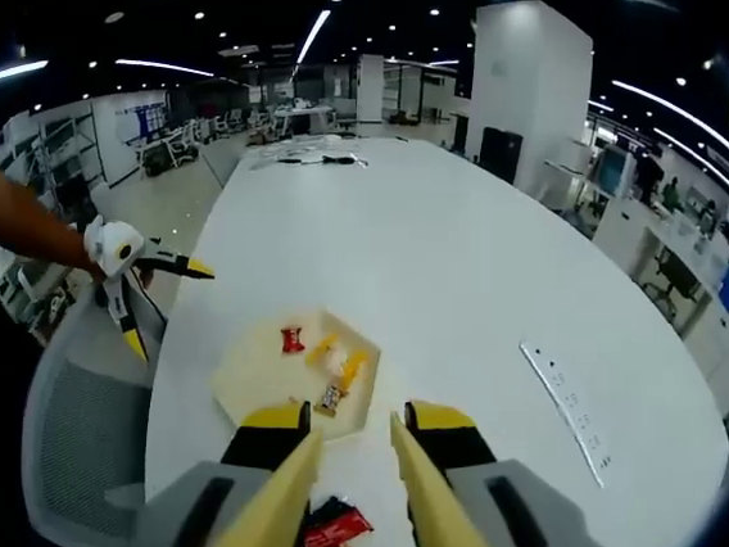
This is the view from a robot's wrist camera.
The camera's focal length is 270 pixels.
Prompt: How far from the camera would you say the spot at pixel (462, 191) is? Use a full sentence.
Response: Looking through the camera, the spot at pixel (462, 191) is about 90.2 cm away.

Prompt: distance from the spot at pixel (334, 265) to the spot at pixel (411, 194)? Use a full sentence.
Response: Measured in 3D, the distance from the spot at pixel (334, 265) to the spot at pixel (411, 194) is 44.9 cm.

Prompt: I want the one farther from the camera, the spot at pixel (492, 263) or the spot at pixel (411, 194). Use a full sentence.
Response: Of the spot at pixel (492, 263) and the spot at pixel (411, 194), the more remote from the camera is the spot at pixel (411, 194).

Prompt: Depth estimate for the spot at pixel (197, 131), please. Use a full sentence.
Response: In camera coordinates, the spot at pixel (197, 131) has a depth of 480.7 cm.

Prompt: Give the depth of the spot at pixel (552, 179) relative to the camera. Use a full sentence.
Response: The estimated depth of the spot at pixel (552, 179) from the camera is 232.0 cm.

